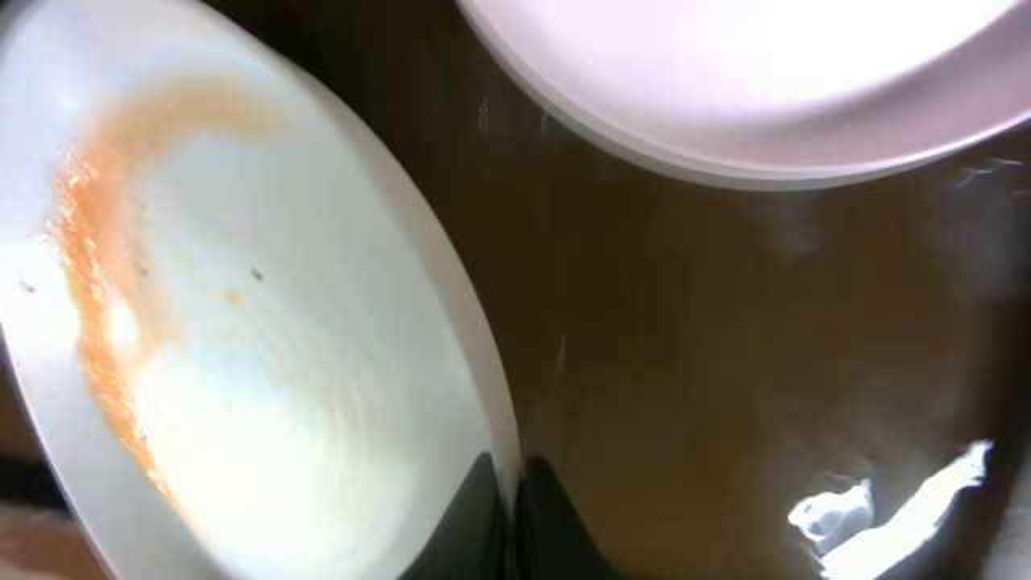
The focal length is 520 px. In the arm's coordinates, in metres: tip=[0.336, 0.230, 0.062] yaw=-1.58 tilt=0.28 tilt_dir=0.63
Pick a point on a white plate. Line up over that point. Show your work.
White plate: pixel (746, 94)
Going straight down, the gripper lands at: (548, 360)
Error right in the picture ~ 0.049 m
Error up in the picture ~ 0.074 m
Picture right, in the arm's axes = (cos(yaw), sin(yaw)) = (cos(-1.58), sin(-1.58)) = (-0.009, -1.000)
Picture up, in the arm's axes = (-sin(yaw), cos(yaw)) = (1.000, -0.009)
Move = error right * picture right + error up * picture up = 0.049 * (-0.009, -1.000) + 0.074 * (1.000, -0.009) = (0.074, -0.050) m
New position = tip + move = (0.336, 0.230) + (0.074, -0.050) = (0.410, 0.180) m
Distance to move = sqrt(0.074**2 + (-0.050)**2) = 0.089 m
Already lined up (within 0.02 m)? 0.089 >= 0.02, so no
